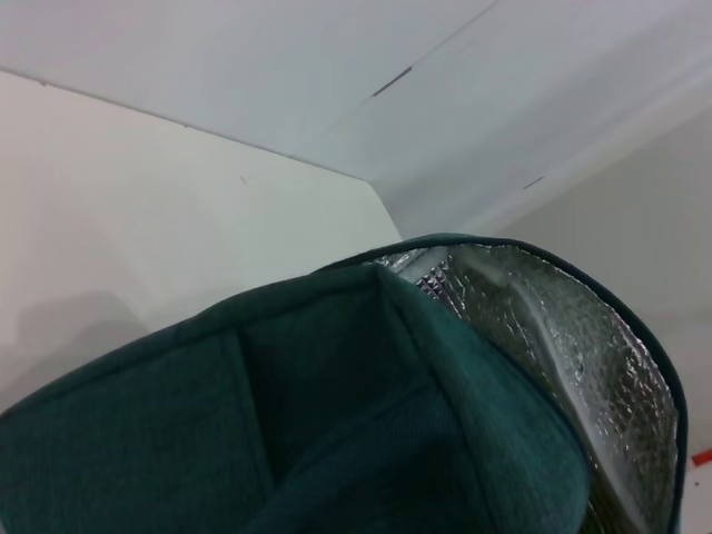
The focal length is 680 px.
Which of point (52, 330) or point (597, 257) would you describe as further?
point (597, 257)

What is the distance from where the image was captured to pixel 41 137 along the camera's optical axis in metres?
0.38

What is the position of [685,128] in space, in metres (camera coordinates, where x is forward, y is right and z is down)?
(1.455, 0.715, -0.302)

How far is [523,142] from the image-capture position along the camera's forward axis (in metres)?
1.00

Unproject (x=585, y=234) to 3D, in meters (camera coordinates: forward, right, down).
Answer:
(1.533, 0.532, -0.082)

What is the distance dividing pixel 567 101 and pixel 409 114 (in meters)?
0.32

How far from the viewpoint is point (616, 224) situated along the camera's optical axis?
1.51m

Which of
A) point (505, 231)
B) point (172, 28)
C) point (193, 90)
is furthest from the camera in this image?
point (505, 231)

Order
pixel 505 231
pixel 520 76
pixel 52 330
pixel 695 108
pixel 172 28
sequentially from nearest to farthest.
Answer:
pixel 52 330
pixel 172 28
pixel 520 76
pixel 695 108
pixel 505 231

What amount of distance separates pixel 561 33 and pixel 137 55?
447 millimetres

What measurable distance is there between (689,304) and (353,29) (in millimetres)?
1248

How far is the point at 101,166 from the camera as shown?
0.41 m

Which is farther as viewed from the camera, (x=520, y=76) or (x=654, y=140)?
(x=654, y=140)

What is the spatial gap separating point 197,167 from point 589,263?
1.22m

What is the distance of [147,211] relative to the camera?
1.402ft

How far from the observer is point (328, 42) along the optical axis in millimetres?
506

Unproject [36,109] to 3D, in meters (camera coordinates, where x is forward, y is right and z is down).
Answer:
(0.387, -0.177, -0.091)

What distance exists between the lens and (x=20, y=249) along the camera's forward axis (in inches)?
12.85

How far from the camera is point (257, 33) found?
1.498 feet

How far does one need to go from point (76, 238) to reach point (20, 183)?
3.8cm

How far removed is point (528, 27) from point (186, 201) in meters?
0.37

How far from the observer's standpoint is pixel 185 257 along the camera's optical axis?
43.7 centimetres
